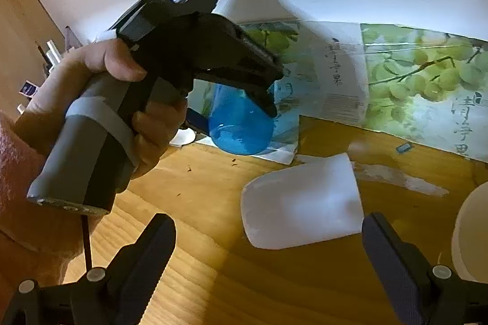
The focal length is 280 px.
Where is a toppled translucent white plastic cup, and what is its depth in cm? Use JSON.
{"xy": [311, 202], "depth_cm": 19.3}
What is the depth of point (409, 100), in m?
0.265
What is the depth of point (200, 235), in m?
0.258
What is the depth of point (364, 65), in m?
0.259
